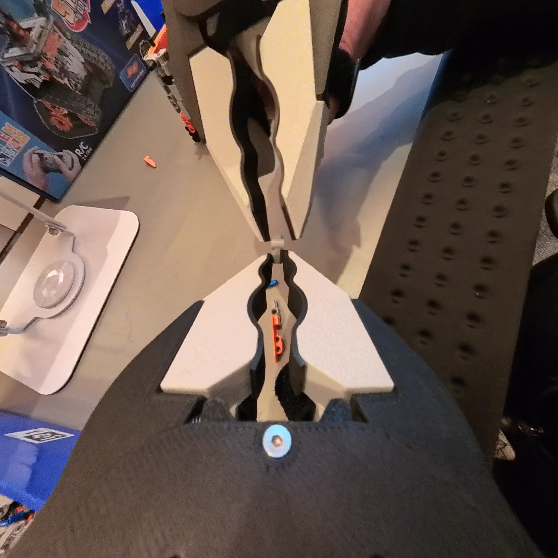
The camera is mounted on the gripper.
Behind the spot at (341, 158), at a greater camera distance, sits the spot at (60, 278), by 0.042 metres.
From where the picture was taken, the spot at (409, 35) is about 0.176 metres away.
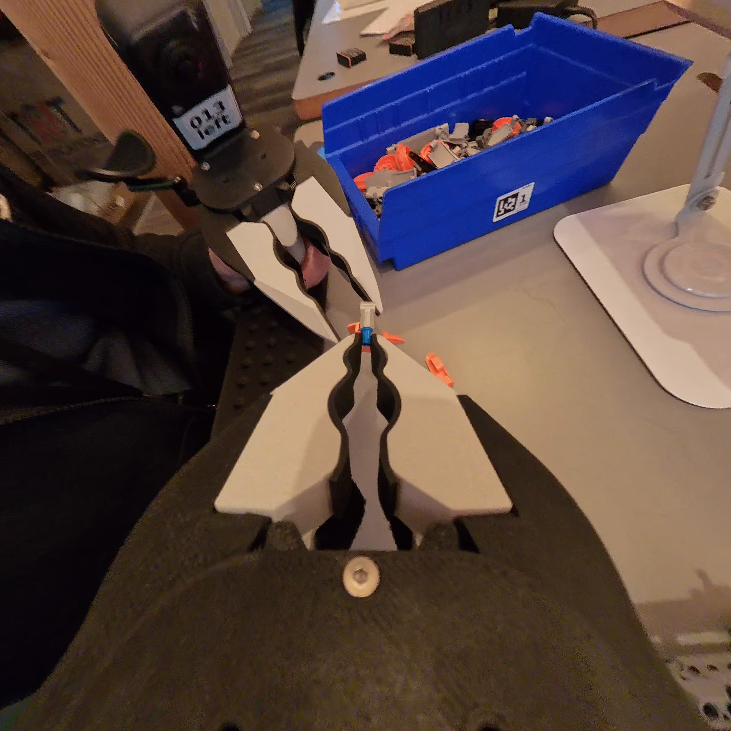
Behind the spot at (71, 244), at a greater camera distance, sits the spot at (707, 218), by 0.058 metres.
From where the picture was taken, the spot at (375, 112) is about 0.382 metres away.
